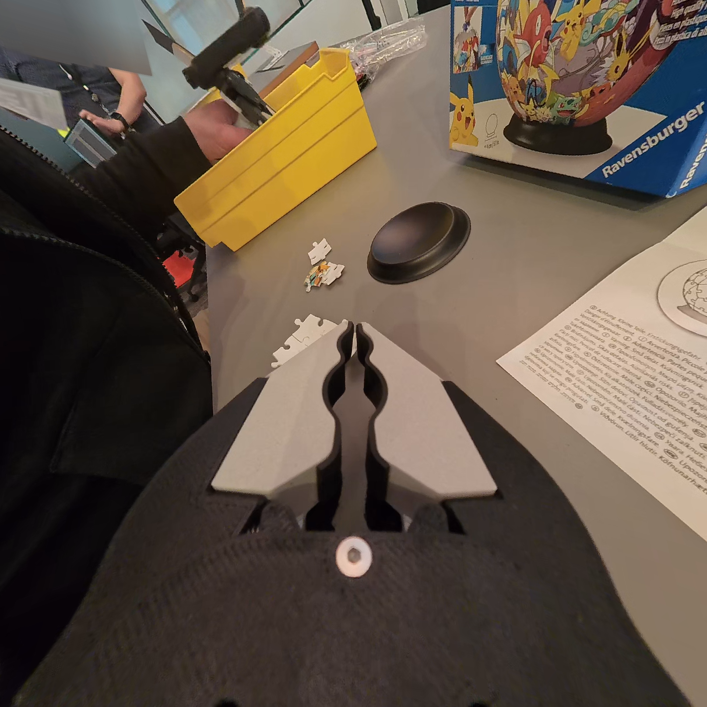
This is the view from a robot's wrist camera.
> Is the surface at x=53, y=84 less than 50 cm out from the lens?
nope
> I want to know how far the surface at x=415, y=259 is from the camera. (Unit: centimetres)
roughly 22.9 cm
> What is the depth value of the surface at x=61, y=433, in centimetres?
roughly 17.9 cm
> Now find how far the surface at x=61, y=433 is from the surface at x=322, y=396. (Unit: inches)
roughly 7.6 in
